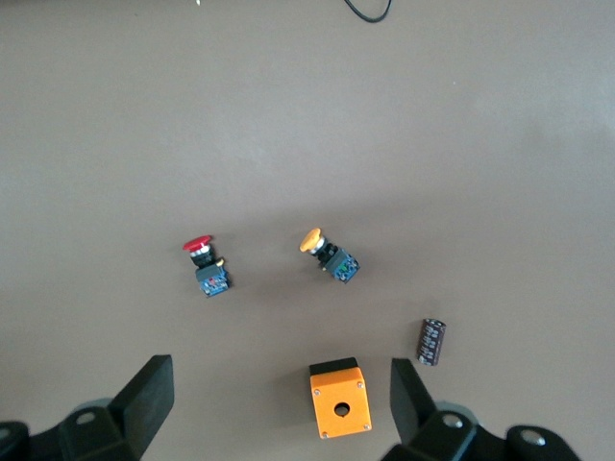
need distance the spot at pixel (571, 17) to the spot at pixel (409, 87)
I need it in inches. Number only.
9.3
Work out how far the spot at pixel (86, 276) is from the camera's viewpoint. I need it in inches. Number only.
20.2
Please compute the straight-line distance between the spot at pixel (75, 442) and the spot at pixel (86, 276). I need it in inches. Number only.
19.1
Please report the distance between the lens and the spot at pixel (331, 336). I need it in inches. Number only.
21.5
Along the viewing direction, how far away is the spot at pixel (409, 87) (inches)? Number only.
19.7
